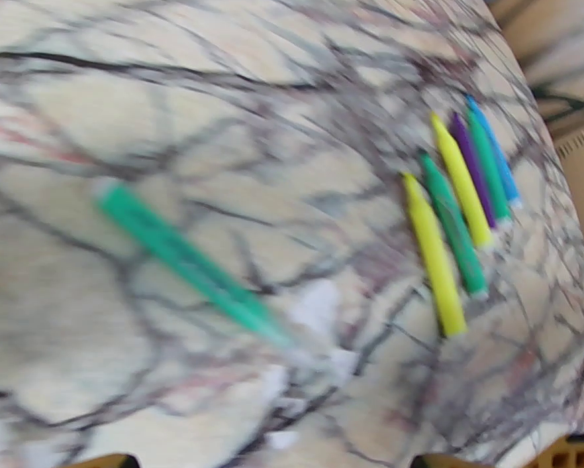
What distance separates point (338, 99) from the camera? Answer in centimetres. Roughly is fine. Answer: Maybe 30 cm.
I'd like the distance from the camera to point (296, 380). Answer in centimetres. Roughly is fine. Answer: I'd say 22 cm.
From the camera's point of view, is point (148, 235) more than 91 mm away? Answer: yep
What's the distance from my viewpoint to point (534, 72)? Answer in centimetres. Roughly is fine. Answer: Around 61 cm.
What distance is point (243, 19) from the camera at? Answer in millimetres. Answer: Looks like 271 mm.
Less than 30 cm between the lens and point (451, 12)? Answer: nope
